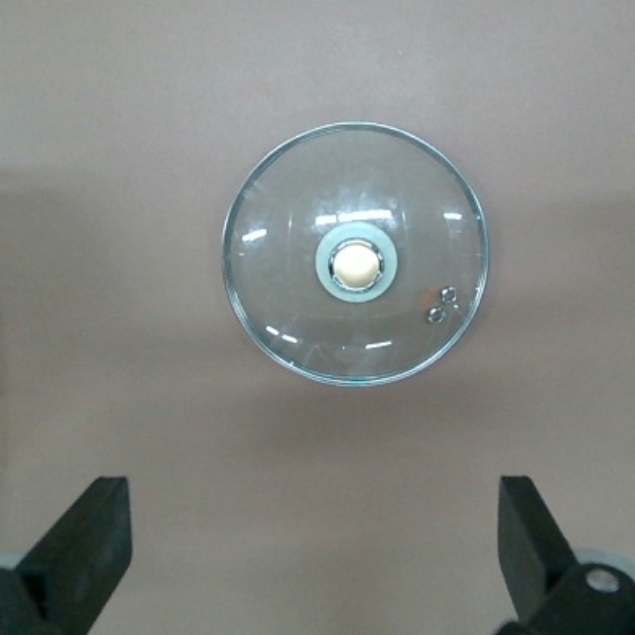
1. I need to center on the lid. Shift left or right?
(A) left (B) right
B
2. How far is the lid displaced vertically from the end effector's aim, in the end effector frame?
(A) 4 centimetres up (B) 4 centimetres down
A
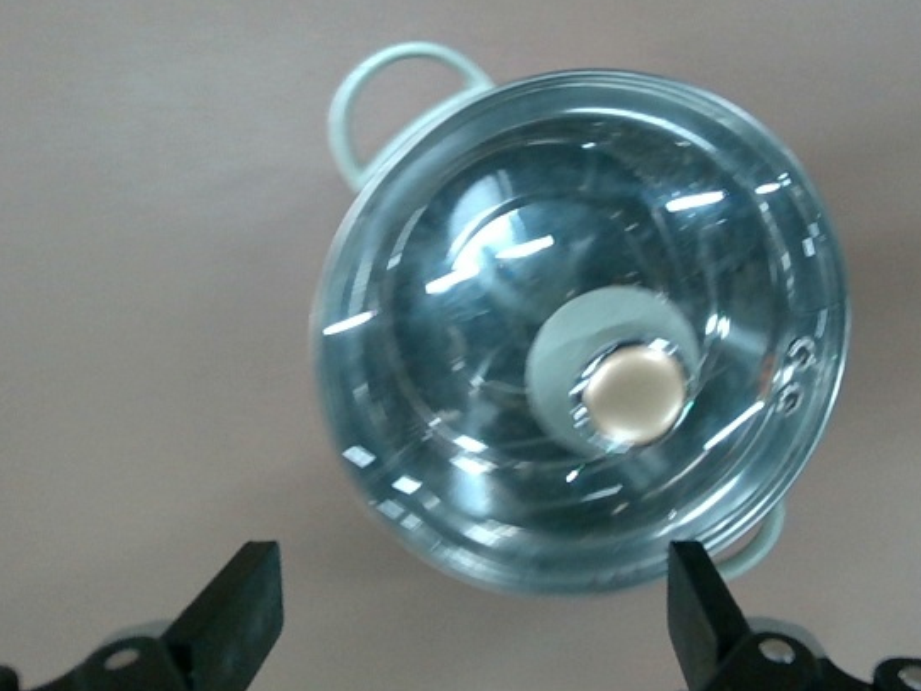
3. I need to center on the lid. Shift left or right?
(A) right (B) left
A
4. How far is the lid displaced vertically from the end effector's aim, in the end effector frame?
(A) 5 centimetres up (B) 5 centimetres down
A
